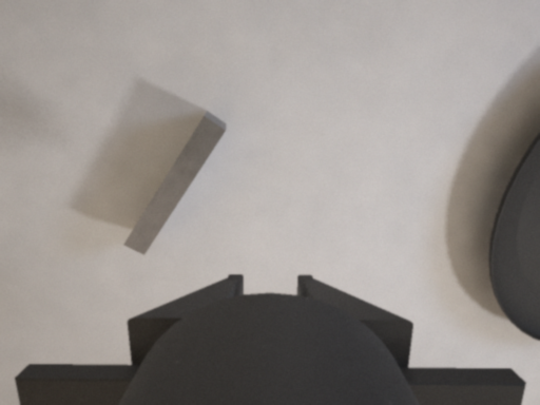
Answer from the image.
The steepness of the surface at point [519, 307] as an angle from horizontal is 22 degrees.
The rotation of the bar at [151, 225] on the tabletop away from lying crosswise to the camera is 54 degrees.
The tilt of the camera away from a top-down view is 23 degrees.
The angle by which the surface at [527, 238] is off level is 0 degrees.
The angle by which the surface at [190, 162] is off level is 0 degrees.
